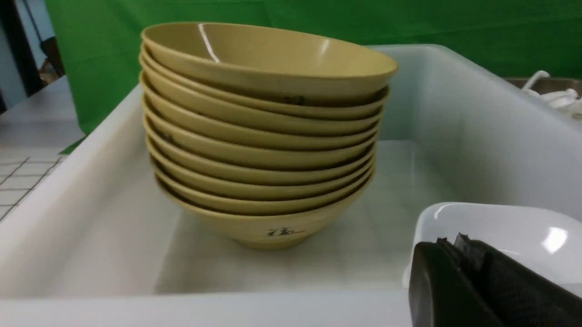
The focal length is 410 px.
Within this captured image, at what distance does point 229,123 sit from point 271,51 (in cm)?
18.6

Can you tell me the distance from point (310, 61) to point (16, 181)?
0.433 m

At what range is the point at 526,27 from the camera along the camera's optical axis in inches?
24.44

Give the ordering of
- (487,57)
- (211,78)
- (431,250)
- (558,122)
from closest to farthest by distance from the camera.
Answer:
(431,250)
(211,78)
(558,122)
(487,57)

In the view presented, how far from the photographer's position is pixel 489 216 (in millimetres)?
311

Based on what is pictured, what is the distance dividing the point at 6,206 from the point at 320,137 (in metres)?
0.429

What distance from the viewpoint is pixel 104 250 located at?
29.3 cm

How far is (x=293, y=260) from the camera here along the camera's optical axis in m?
0.395

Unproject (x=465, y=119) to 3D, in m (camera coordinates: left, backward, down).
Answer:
(-0.203, -0.485, -0.058)

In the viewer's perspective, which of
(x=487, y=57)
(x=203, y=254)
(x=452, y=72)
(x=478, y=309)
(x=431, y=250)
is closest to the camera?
(x=478, y=309)

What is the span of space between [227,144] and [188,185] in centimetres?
6.0

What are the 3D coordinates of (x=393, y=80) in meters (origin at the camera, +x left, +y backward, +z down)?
(-0.146, -0.598, -0.129)

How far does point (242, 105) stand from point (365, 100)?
0.095 m

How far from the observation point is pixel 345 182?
1.107ft

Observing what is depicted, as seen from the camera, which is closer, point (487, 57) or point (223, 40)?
point (223, 40)

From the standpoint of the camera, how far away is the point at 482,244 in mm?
109

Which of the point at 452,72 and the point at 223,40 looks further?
the point at 452,72

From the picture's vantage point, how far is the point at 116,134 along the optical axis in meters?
0.334

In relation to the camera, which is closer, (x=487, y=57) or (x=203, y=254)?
(x=203, y=254)

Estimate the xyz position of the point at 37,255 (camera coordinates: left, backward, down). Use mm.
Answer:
(136, -219, 46)

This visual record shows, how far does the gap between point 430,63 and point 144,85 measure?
0.406m

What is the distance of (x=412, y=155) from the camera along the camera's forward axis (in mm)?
594

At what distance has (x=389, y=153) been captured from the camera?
602 mm
